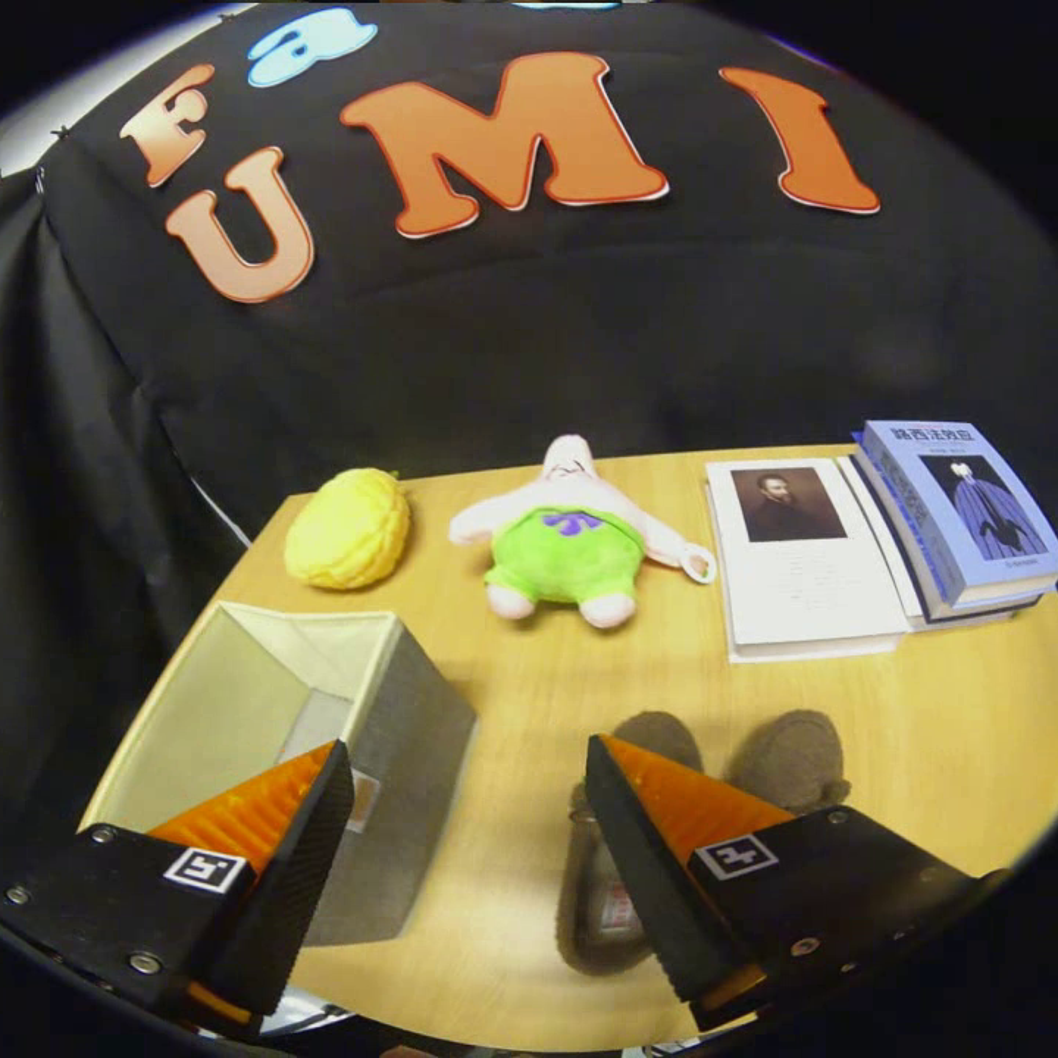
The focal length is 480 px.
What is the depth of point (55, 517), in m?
0.740
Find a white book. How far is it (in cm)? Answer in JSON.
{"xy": [811, 589], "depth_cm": 33.7}
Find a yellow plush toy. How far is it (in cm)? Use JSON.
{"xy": [348, 534], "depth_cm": 52.8}
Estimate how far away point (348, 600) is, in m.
0.580
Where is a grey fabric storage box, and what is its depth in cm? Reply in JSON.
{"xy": [282, 681], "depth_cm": 42.4}
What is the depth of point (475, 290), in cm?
56.5
